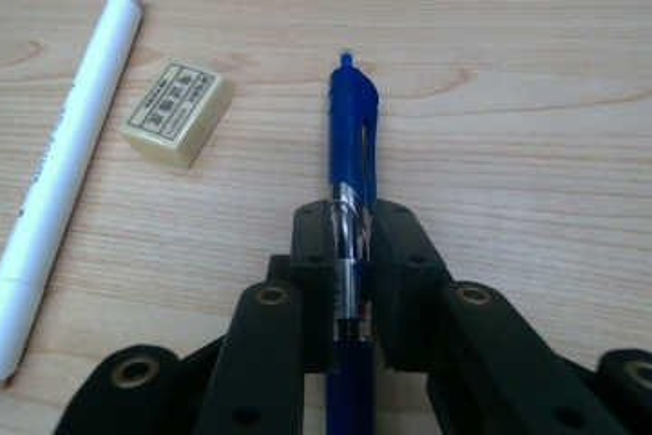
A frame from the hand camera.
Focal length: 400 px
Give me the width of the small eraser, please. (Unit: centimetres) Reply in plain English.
Somewhere near 2.4 cm.
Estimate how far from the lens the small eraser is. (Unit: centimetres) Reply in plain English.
The depth is 12.2 cm.
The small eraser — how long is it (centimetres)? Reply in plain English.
Roughly 3.4 cm at its longest.
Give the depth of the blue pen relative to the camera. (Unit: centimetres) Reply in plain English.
The camera is 10.9 cm from the blue pen.
